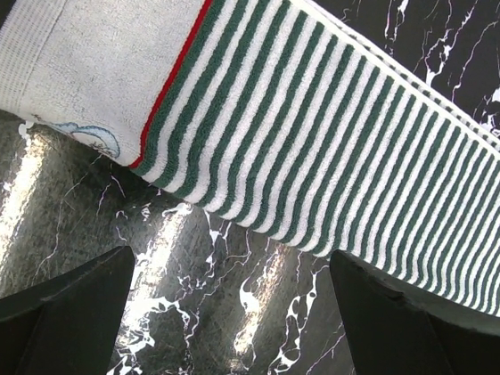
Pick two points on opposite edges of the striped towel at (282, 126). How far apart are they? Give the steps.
Physical size: about 17.8 cm
Edge pixels: (238, 222), (333, 18)
Apparent size = sqrt((333 - 238)^2 + (222 - 18)^2) = 225 px
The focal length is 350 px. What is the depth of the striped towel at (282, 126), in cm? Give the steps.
Depth = focal length * physical size / apparent size = 350 * 17.8 / 225 = 27.7 cm
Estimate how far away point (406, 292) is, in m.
0.10
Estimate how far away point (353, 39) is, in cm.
27.6
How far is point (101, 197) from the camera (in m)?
0.24
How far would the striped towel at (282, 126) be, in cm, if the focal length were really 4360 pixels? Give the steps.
Depth = focal length * physical size / apparent size = 4360 * 17.8 / 225 = 344.9 cm
